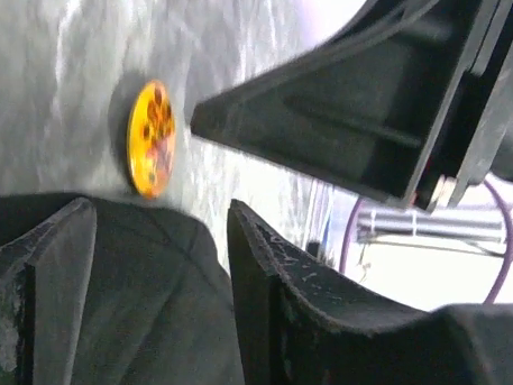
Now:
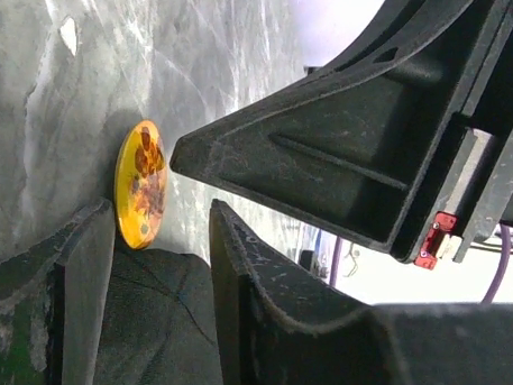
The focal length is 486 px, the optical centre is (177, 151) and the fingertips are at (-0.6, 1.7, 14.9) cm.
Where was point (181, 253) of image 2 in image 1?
[189, 216]
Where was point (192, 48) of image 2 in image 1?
[202, 16]
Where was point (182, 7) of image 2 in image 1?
out of view
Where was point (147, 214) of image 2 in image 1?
[156, 165]
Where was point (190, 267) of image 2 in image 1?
[198, 231]
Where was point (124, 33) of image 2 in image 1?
out of view
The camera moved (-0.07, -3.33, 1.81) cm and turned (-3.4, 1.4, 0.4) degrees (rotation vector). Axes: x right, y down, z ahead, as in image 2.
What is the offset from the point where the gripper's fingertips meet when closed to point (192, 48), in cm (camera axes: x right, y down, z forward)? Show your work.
In image 1: (202, 16)
Lens distortion: small
Without the rotation = (202, 16) rotated by (3.4, -1.4, -0.4) degrees = (189, -16)
Shift in y = -16 - 48 = -64 px
Pixels from centre = -16 - 151 = -167 px
Depth = (focal length × move down - pixels from centre × move ahead) / shift = (486 × (-3.33) - (-167) × 1.81) / (-64) = (-1618.38 - (-302.27)) / (-64) = -1316.11 / (-64) = 20.6 cm
Right of the camera = (x - centre x) × depth / focal length = (192 - 177) × 20.6 / 486 = 0.6 cm
Down from the camera = (y - centre y) × depth / focal length = (48 - 151) × 20.6 / 486 = -4.4 cm
From the fingertips = (right, down, depth) - fingertips = (0.6, -4.4, 20.6) - (-0.6, 1.7, 14.9) = (1.2, -6.1, 5.7) cm
Between the fingers? no
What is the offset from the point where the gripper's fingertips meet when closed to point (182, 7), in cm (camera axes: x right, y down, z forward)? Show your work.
In image 1: out of view, so can't triangulate
Estimated depth ≈ 20.2 cm
Right of the camera = (x - centre x) × depth / focal length = (182 - 177) × 20.2 / 486 = 0.2 cm
Down from the camera = (y - centre y) × depth / focal length = (7 - 151) × 20.2 / 486 = -6.0 cm
From the fingertips = (right, down, depth) - fingertips = (0.2, -6.0, 20.2) - (-0.6, 1.7, 14.9) = (0.8, -7.7, 5.3) cm
Between the fingers? no
